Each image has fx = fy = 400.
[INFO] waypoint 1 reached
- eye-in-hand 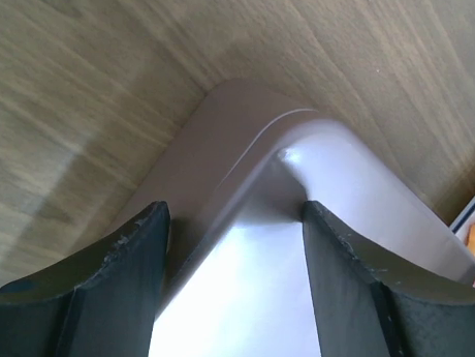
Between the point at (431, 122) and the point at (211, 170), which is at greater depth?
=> point at (431, 122)
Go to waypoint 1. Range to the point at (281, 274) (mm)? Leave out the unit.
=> 158
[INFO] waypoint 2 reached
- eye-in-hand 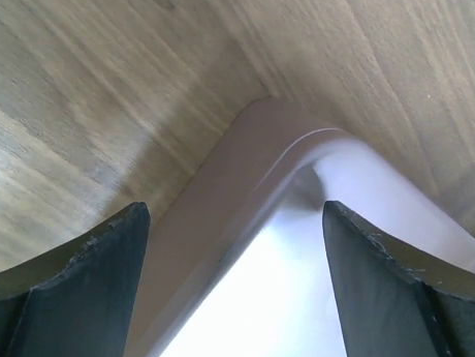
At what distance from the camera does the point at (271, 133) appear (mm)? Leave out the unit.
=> 168
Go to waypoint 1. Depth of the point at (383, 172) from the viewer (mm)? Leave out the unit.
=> 163
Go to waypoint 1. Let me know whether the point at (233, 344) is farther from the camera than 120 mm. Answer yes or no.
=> yes
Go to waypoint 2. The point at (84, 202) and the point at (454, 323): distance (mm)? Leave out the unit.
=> 164
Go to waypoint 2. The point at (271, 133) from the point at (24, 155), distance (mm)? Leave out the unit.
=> 105
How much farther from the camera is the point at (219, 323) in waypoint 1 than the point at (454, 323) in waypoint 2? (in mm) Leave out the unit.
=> 91
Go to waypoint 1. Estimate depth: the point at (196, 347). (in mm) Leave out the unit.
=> 152
